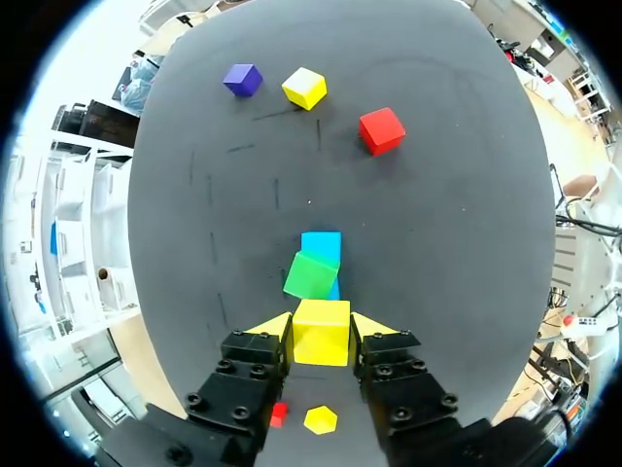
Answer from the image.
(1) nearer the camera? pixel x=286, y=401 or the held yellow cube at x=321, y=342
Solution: held yellow cube at x=321, y=342
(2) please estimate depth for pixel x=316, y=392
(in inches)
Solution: 8.0
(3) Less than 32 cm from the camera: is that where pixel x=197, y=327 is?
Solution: yes
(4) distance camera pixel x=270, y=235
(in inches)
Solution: 7.8
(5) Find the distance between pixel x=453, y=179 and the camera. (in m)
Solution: 0.167
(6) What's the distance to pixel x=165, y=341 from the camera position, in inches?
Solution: 9.5
